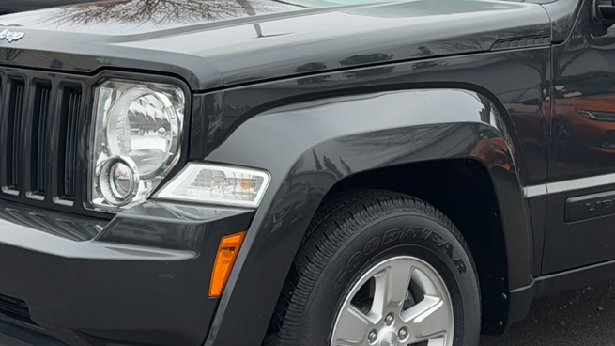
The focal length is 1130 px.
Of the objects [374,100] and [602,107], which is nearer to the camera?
[374,100]

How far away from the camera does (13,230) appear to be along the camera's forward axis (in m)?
3.09

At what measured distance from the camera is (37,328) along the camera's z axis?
10.2 ft

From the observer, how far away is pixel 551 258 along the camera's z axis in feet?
12.3

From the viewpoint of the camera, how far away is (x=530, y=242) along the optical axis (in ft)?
11.8

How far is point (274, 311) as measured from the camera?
306 cm

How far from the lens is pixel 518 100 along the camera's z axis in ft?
11.6

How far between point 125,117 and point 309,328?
74 centimetres

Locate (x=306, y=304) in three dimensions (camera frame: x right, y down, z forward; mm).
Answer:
(-1, 352, 3049)

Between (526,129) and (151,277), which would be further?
(526,129)

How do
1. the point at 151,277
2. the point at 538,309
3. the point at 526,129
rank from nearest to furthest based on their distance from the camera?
the point at 151,277, the point at 526,129, the point at 538,309

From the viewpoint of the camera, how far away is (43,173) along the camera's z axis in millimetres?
3172

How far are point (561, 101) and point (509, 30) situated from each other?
32cm

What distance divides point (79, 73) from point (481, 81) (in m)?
1.18

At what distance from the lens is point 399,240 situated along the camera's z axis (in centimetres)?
322

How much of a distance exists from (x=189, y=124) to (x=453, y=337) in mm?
1119

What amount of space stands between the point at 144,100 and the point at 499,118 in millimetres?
1118

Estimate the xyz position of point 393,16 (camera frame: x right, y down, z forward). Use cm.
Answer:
(26, -48, 344)

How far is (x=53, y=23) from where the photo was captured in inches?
137

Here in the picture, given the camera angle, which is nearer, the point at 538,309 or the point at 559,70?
the point at 559,70

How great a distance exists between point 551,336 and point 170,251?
2.38 metres

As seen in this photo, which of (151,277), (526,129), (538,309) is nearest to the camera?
(151,277)

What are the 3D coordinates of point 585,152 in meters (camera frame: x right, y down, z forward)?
(0.93, -0.07, 3.74)
